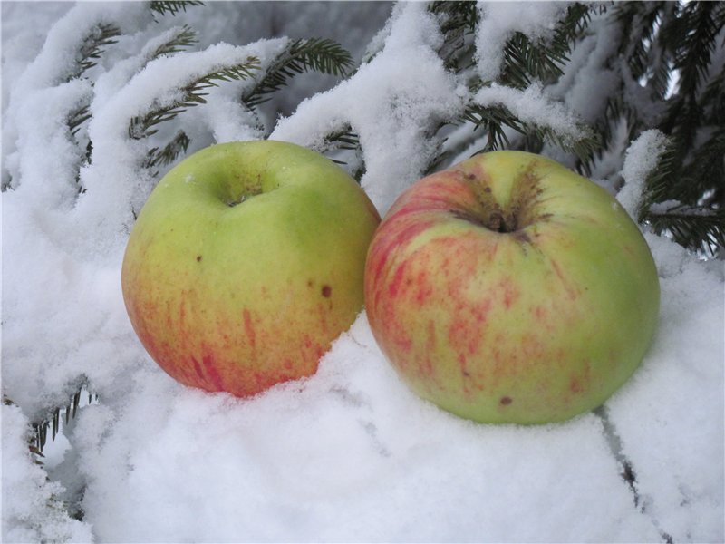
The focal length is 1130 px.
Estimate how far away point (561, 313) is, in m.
0.307
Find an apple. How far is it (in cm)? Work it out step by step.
Position in the image: (512, 290)
Edge pixels: (368, 252), (653, 325)
Apparent size = √((653 - 368)² + (325 - 252)²) = 294 px
Physical size ≈ 8.3 cm
Depth = focal length × physical size / apparent size = 1130 × 8.3 / 294 = 31.9 cm
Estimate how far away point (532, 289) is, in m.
0.309
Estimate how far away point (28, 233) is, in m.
0.398
